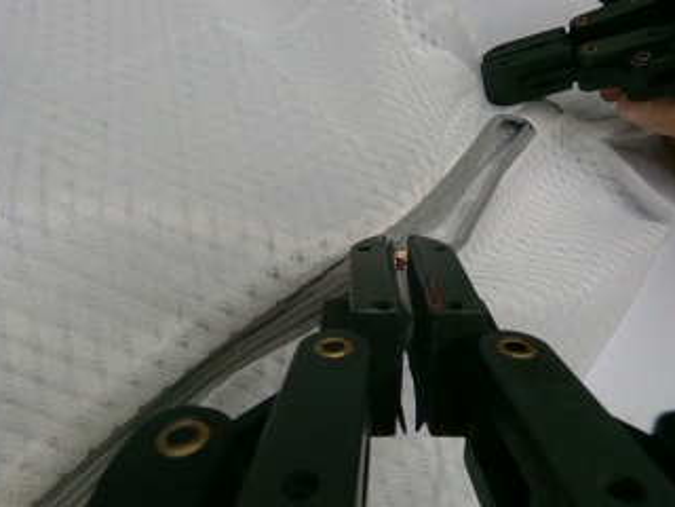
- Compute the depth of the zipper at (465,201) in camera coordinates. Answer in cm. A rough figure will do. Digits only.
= 19
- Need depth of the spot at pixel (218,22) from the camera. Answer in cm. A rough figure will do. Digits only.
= 21
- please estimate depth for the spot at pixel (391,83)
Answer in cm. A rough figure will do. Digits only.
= 22
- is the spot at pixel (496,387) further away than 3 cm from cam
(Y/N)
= Y
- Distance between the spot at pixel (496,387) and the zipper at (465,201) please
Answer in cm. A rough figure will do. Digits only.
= 14
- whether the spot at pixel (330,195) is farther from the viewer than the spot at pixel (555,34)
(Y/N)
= N
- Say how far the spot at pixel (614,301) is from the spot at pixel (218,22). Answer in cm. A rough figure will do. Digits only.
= 22
